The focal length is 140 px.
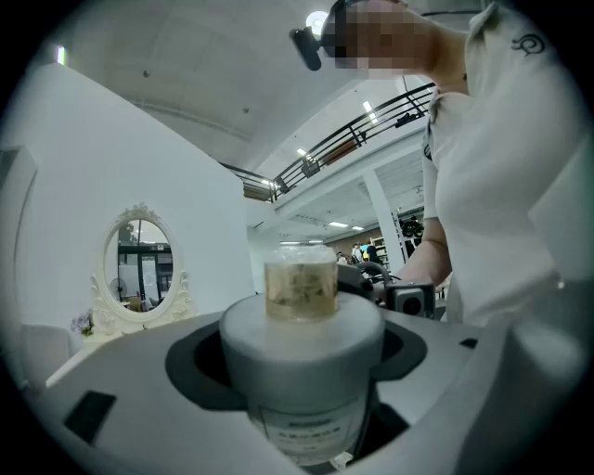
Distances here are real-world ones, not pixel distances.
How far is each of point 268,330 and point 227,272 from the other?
105.0 cm

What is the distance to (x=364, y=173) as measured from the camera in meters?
2.24

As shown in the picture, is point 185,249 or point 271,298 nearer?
point 271,298

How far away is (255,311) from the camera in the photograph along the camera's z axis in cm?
8.2

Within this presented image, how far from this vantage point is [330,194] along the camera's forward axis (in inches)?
116.78

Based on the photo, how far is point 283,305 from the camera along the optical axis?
73 mm

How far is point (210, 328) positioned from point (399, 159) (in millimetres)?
2999

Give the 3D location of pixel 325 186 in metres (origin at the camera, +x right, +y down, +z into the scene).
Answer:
(0.580, -1.070, 2.834)

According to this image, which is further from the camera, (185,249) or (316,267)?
(185,249)

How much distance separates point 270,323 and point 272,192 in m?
4.35

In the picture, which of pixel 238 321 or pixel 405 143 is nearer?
pixel 238 321

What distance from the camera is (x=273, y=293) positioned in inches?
3.00

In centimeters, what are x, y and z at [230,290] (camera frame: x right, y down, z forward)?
(-49.1, 39.2, 92.9)

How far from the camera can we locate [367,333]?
2.39 inches

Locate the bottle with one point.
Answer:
(303, 371)

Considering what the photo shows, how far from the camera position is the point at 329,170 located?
2.68 meters

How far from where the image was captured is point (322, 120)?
8.587 ft

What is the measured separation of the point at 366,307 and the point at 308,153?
383.2 cm
